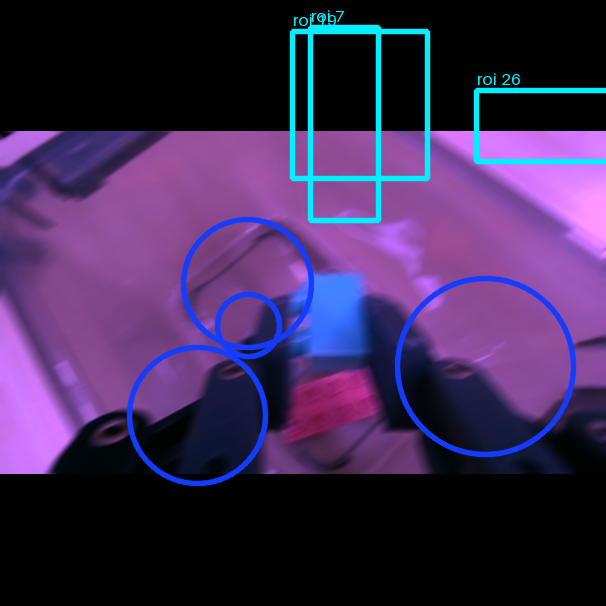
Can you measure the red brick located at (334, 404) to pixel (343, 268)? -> 10.5cm
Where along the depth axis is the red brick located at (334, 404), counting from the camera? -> 19.8cm
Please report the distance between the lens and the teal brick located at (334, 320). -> 10.5cm
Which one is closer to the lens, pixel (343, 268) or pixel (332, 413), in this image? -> pixel (332, 413)
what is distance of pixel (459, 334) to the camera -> 22.2cm
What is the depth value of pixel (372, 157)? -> 28.2cm
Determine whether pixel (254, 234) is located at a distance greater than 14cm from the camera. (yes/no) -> yes
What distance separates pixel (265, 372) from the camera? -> 7.7cm
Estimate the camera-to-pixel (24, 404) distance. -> 23.9cm
